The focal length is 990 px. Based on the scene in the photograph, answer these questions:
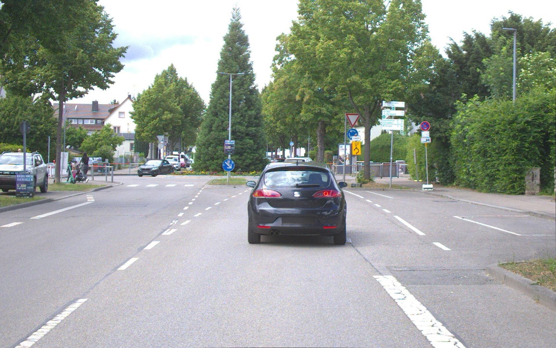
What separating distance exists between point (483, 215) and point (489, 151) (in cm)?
1256

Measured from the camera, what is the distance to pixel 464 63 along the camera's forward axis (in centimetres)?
4675

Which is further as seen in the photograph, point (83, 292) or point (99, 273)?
point (99, 273)

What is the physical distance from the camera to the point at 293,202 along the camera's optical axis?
16.4 meters

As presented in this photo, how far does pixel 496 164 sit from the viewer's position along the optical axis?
37.9 metres

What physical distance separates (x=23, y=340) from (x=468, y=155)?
3670 cm

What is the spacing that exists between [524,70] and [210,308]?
28.7m

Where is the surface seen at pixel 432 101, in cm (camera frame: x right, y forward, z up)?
(735, 4669, 322)

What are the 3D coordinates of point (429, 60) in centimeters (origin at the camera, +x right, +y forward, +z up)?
(705, 4556, 502)

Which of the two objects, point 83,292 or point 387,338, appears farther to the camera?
point 83,292

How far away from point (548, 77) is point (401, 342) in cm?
3692

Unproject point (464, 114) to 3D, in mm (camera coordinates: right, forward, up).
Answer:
(8795, 46277, 2604)

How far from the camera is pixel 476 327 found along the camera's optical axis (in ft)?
29.7

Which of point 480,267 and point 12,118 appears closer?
point 480,267

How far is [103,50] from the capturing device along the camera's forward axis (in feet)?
152

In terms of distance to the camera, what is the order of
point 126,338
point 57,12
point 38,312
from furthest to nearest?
point 57,12
point 38,312
point 126,338

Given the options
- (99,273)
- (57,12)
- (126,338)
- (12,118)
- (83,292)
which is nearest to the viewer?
(126,338)

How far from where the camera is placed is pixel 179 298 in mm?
10862

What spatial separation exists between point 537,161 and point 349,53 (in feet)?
39.7

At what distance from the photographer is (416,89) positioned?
1835 inches

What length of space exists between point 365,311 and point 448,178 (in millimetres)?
39645

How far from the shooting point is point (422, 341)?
330 inches

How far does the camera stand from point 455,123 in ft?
150
